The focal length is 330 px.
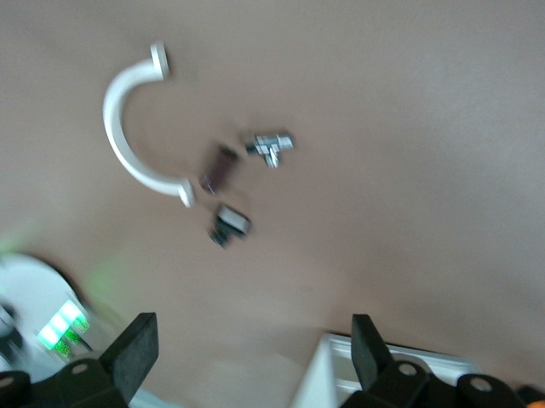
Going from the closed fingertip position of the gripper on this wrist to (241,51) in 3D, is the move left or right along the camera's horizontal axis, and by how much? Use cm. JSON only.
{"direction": "left", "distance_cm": 2.8}

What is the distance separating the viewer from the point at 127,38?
0.38 m

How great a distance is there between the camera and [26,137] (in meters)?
0.46

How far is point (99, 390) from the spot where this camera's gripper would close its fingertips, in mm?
84

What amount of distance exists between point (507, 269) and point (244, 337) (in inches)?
18.19

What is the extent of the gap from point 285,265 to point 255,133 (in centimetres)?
22.2

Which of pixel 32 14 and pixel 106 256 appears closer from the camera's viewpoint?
pixel 32 14

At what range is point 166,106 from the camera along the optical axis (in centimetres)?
41.6

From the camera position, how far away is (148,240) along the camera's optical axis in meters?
0.53

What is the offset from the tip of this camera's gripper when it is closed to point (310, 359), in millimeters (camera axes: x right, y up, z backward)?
(80, -240, -486)

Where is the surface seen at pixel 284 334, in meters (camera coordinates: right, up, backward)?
(0.018, -0.238, -0.618)

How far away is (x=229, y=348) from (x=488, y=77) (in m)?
0.61

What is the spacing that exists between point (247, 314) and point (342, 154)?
0.34 metres

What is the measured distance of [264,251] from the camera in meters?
0.52

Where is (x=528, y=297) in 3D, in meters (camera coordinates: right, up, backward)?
(0.405, -0.143, -0.523)

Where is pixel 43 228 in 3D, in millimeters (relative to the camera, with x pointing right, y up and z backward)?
(-381, -34, -537)

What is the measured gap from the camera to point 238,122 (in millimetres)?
418

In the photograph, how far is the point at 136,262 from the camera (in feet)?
1.83

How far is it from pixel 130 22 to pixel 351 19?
24.5cm

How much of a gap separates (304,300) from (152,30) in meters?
0.45

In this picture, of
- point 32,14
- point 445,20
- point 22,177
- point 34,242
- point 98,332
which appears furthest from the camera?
point 98,332

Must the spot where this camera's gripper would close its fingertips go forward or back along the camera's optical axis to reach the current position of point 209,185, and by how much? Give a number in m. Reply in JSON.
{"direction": "forward", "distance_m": 0.275}

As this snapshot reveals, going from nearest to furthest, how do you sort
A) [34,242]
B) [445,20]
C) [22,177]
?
[445,20] < [22,177] < [34,242]

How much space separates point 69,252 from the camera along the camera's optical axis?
559mm

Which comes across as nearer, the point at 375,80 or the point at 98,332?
the point at 375,80

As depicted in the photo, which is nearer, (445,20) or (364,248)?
(445,20)

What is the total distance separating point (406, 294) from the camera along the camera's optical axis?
54.2 cm
